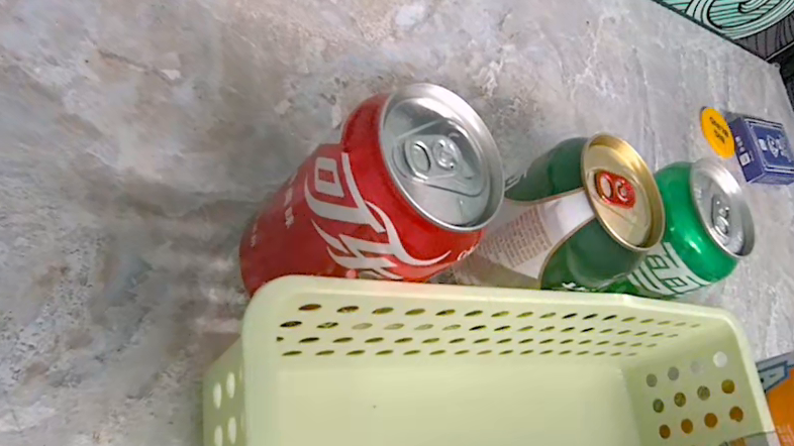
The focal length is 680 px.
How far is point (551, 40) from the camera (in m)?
0.533
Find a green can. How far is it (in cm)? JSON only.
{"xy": [705, 200], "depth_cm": 35.2}
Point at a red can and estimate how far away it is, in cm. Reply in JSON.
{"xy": [389, 200], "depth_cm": 22.6}
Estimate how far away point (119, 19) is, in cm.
30.8
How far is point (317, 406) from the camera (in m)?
0.296
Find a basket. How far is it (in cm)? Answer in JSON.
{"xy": [463, 444], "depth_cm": 33.8}
